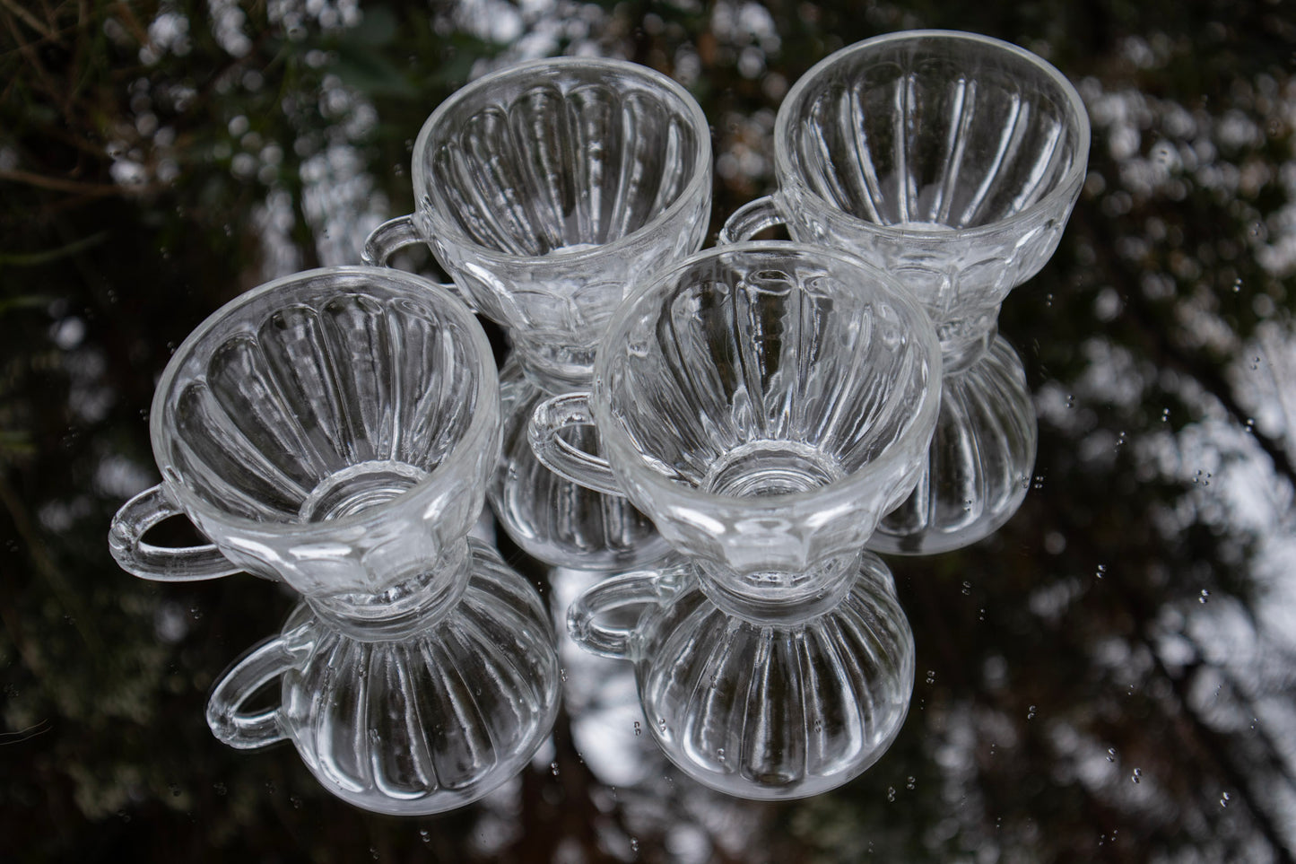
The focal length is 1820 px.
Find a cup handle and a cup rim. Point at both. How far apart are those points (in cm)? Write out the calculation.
Cup handle: pixel (160, 555), depth ≈ 47.2 cm
Cup rim: pixel (779, 502), depth ≈ 40.8 cm
Difference in the image plane ≈ 15.7 cm
Depth difference = 47.2 − 40.8 = 6.4 cm
Straight-line distance = √(difference in the image plane² + depth difference²) = √(15.7² + 6.4²) = 17.0 cm
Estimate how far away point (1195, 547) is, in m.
0.518
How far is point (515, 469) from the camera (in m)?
0.526
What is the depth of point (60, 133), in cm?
62.4
